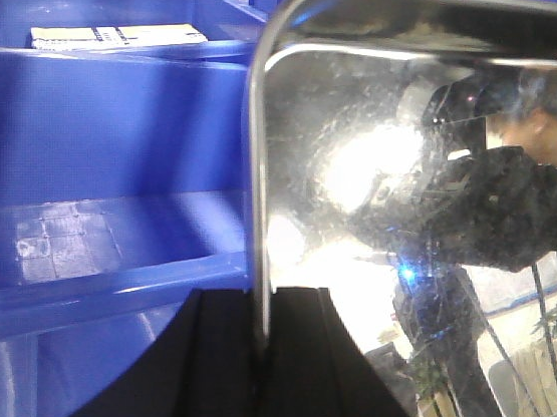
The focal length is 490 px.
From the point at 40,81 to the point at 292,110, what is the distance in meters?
0.389

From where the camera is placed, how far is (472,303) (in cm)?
19.3

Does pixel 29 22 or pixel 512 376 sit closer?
pixel 512 376

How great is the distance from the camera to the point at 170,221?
0.535 m

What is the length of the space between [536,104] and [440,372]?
10.7cm

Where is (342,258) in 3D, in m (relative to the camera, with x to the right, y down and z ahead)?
(0.021, 0.016, 0.165)

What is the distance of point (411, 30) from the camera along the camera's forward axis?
157 mm

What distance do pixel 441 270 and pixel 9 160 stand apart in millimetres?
441

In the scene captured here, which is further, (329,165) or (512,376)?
(512,376)

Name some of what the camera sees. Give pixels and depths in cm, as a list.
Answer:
- silver tray (363,156): 16.4 cm
- blue bins (93,156): 51.3 cm

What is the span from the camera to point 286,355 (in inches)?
3.57

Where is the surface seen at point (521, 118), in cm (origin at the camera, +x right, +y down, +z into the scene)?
(9.1, -3.4, 19.1)

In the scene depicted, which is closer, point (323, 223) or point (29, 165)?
point (323, 223)

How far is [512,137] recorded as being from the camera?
0.628 feet

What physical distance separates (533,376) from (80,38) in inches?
26.16

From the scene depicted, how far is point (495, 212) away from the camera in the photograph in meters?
0.190

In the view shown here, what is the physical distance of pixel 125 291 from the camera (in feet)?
0.861

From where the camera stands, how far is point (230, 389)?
0.085 metres
